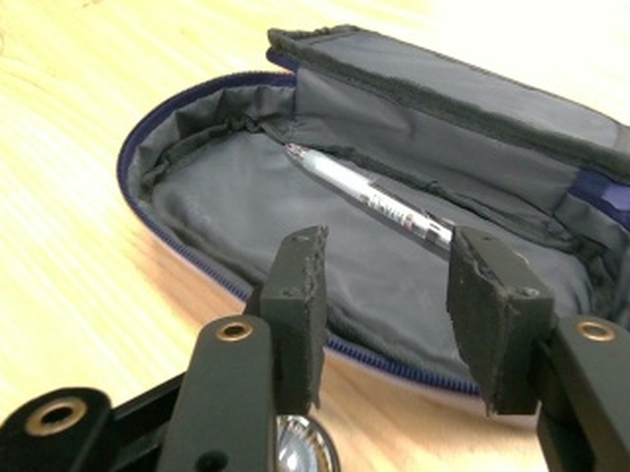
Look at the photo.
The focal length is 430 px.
<question>Is the pen at pixel column 371, row 201 less than 50 cm from the camera? (yes/no)</question>
<answer>Yes.</answer>
<question>Please report the distance between the lens and the spot at column 424, row 197.</question>
<answer>21.1 cm.</answer>
<question>Along the viewing direction, how far away is the spot at column 355, row 394?</question>
<answer>16.9 cm.</answer>
<question>Please identify which of the spot at column 503, row 93 and the spot at column 121, row 170 is nearest the camera.</question>
<answer>The spot at column 121, row 170.</answer>
<question>How far does the camera sit from the spot at column 601, row 280?</question>
<answer>17.4 cm.</answer>
<question>The spot at column 22, row 319 is further than the spot at column 487, row 315 by how much?</question>
<answer>12.4 cm.</answer>
<question>Let me check the distance from the pen at pixel column 371, row 201 to the spot at column 355, row 394.</question>
<answer>9.1 cm.</answer>
